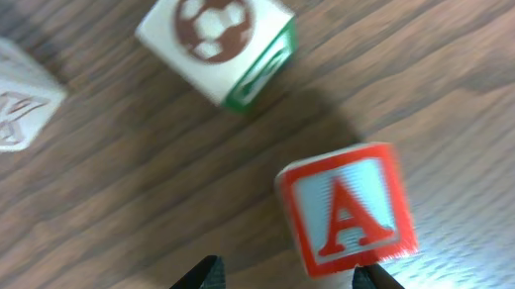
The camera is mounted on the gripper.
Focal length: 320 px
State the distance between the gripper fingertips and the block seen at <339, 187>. around 32 mm
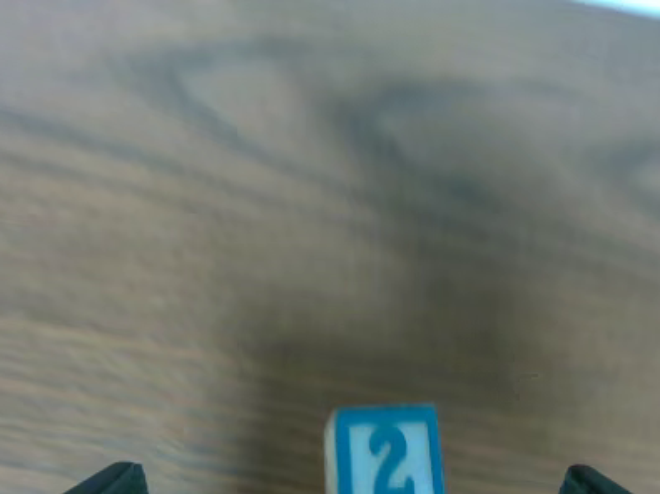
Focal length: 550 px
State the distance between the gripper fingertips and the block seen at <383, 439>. around 60 mm
